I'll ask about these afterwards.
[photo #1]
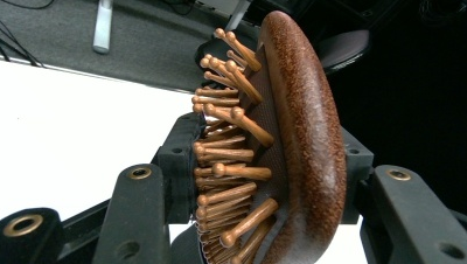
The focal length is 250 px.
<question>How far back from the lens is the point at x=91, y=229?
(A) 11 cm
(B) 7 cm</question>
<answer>B</answer>
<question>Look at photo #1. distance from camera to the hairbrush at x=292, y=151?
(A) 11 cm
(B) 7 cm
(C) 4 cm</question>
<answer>B</answer>
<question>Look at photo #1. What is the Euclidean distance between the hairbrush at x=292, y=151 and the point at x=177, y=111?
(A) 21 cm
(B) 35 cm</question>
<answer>B</answer>
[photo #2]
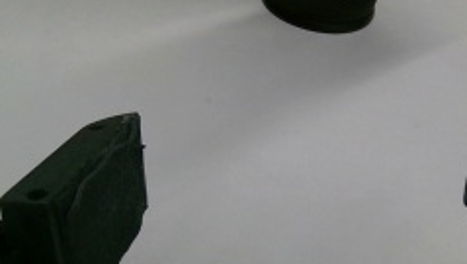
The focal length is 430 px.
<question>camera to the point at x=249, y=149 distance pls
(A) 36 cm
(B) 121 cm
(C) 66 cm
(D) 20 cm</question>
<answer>D</answer>
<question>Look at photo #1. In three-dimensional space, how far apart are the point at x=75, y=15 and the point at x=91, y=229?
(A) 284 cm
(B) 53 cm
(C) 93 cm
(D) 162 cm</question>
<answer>D</answer>
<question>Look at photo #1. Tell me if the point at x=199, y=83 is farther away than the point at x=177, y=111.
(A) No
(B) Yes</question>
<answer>B</answer>
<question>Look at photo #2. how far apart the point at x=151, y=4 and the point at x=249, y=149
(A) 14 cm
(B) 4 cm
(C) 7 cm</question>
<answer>A</answer>
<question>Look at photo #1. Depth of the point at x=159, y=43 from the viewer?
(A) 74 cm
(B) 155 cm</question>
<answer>B</answer>
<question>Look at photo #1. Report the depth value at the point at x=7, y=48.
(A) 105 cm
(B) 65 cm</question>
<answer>A</answer>
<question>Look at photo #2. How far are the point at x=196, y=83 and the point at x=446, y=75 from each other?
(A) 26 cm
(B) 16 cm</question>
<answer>B</answer>
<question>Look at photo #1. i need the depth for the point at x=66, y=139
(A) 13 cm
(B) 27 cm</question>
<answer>B</answer>
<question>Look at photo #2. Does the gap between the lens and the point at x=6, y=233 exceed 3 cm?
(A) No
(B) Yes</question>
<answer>B</answer>
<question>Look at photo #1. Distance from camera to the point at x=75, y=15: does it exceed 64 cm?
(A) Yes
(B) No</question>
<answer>A</answer>
